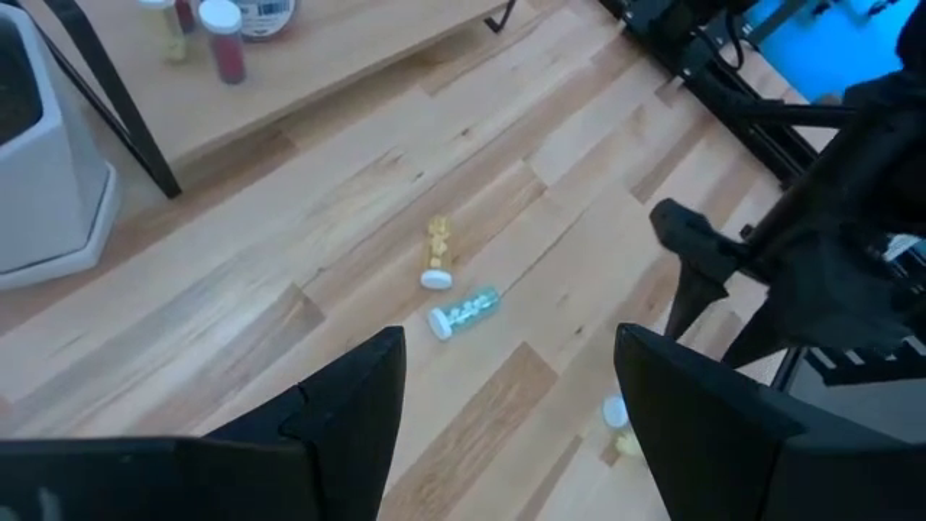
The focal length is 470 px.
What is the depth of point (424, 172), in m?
0.461
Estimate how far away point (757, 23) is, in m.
1.757
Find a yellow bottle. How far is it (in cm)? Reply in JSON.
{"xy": [437, 253], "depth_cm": 42.9}
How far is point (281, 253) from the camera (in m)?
0.391
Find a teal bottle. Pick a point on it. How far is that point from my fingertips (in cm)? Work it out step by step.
Where the fingertips would meet: at (511, 347), depth ≈ 11.0 cm
Teal bottle: at (463, 311), depth ≈ 41.3 cm
Forward = object depth - fingertip depth = 41.3 - 11.0 = 30.3 cm
Right of the fingertips ≈ -1.4 cm
Down from the fingertips ≈ 2.2 cm
Distance = sqrt(forward^2 + right^2 + down^2) = sqrt(30.3^2 + (-1.4)^2 + 2.2^2) = 30.4 cm
